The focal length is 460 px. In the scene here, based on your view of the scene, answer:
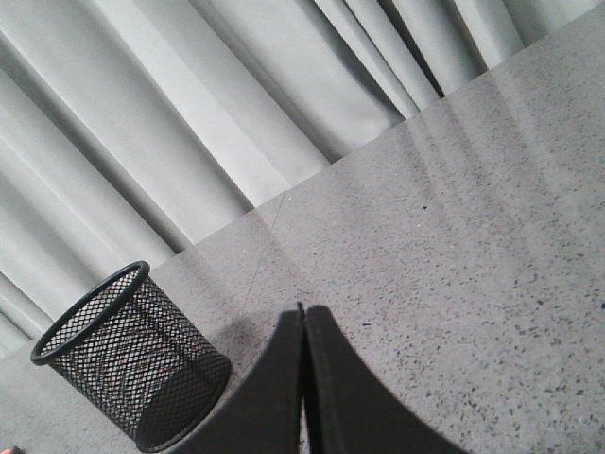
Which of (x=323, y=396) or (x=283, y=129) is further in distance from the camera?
(x=283, y=129)

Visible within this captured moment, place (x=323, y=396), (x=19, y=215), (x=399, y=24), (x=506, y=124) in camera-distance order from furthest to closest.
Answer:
(x=19, y=215) → (x=399, y=24) → (x=506, y=124) → (x=323, y=396)

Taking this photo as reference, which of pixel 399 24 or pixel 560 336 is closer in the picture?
pixel 560 336

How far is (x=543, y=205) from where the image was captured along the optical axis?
0.274 meters

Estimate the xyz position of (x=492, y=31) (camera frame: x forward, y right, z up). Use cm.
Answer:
(55.5, 22.1, 22.0)

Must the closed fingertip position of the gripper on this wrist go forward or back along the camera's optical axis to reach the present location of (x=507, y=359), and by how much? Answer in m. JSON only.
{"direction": "forward", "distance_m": 0.084}

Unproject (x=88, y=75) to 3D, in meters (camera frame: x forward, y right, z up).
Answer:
(0.615, -0.287, 0.187)

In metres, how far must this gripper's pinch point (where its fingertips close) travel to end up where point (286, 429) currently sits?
0.052

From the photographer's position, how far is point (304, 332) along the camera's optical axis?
3.82 inches

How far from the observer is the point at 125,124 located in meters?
0.634

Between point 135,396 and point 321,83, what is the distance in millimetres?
456

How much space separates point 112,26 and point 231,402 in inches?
25.01

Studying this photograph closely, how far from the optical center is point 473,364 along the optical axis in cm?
20.9

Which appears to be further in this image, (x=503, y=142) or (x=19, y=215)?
(x=19, y=215)

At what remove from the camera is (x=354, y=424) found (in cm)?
6.6

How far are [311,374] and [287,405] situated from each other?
1.6 centimetres

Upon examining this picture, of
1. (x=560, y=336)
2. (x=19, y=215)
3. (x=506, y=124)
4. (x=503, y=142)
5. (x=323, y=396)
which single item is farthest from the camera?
(x=19, y=215)

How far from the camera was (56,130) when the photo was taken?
0.667 metres

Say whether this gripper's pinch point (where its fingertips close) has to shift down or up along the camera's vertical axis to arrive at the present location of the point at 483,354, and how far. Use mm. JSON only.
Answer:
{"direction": "down", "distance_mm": 30}

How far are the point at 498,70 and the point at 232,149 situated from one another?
0.344 meters

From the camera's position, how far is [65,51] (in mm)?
605

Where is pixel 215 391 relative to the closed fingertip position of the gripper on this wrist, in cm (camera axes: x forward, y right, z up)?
(19.6, -6.2, -8.5)

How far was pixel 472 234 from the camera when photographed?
0.963ft

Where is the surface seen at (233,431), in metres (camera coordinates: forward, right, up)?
(0.065, -0.010, -0.030)

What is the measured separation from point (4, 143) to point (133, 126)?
0.234m

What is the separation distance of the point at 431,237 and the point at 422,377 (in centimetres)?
11.9

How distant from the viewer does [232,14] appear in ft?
1.957
